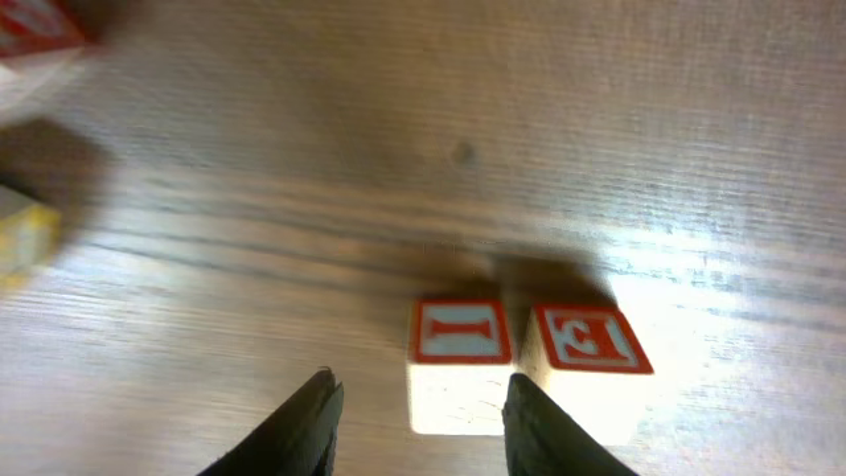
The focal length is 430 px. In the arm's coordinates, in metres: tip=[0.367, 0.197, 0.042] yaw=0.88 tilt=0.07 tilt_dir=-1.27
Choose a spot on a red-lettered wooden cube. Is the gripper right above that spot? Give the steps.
Red-lettered wooden cube: at (459, 344)
Going straight down, the gripper lands at: (425, 270)
Error right in the image ≈ 0.010 m
Error up in the image ≈ -0.011 m
Image right, in the arm's axes = (cos(yaw), sin(yaw)) = (cos(0.88), sin(0.88)) = (0.637, 0.771)
Image up, in the arm's axes = (-sin(yaw), cos(yaw)) = (-0.771, 0.637)
Move = error right × image right + error up × image up = 0.010 × (0.637, 0.771) + (-0.011) × (-0.771, 0.637) = (0.015, 0.001) m
New position = tip + move = (0.367, 0.197) + (0.015, 0.001) = (0.382, 0.198) m
Distance to move = √(0.015² + 0.001²) = 0.015 m
Lined up (within 0.02 m)? 0.015 < 0.02, so yes
